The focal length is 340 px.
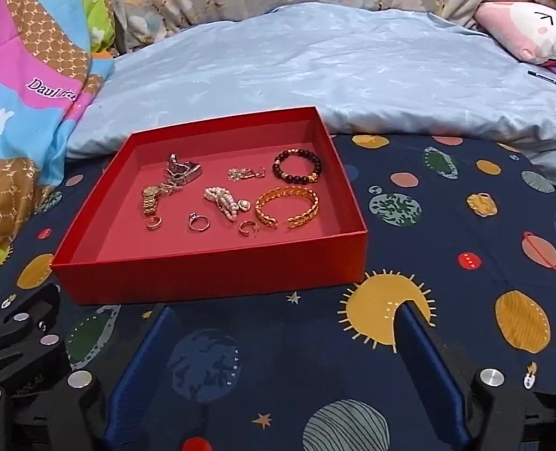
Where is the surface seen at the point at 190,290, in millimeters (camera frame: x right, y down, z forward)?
(-65, 47, 244)

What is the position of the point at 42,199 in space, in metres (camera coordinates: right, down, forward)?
(-0.340, -0.036, 0.412)

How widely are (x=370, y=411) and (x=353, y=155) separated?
29.4 centimetres

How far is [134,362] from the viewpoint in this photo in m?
0.08

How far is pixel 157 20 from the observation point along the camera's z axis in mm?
1020

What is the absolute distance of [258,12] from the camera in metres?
1.02

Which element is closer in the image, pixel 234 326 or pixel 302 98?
pixel 234 326

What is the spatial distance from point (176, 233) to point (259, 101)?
24.8 centimetres

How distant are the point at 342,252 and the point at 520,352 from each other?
0.15 m

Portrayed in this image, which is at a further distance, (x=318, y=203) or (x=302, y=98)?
(x=302, y=98)

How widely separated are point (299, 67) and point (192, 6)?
706mm

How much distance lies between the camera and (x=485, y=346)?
19.3 centimetres

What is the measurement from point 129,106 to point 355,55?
466mm

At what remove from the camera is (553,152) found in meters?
0.40

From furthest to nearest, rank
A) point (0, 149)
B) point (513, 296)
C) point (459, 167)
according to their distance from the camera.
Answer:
point (0, 149)
point (459, 167)
point (513, 296)

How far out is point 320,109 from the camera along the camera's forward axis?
0.43m

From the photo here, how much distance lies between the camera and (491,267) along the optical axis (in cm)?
24.5

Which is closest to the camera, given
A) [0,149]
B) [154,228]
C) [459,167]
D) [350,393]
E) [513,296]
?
[350,393]

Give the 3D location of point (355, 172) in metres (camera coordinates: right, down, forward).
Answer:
(0.085, -0.059, 0.368)

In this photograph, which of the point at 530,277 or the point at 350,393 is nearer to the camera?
the point at 350,393

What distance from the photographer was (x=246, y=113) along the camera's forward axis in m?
0.40

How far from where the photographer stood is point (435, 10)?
36.64 inches

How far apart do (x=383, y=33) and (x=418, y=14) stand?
283 millimetres
